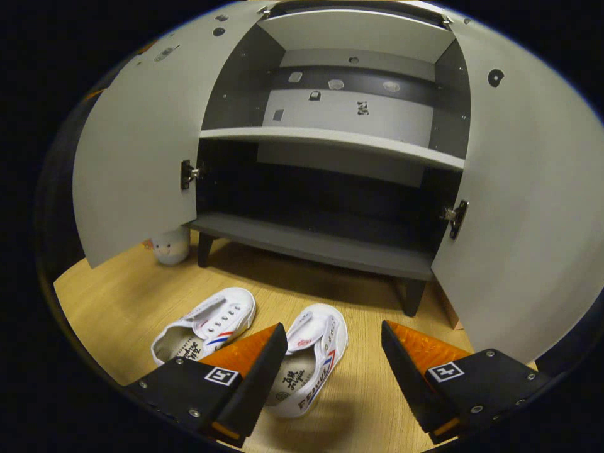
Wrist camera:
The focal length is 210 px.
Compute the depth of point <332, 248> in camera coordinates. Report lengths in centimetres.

35.6 centimeters

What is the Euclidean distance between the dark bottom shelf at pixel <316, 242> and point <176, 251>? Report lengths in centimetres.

32.6 centimeters

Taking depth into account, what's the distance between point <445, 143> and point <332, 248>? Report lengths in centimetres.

37.4 centimeters

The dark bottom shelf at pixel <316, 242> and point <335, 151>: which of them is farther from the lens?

Point <335, 151>

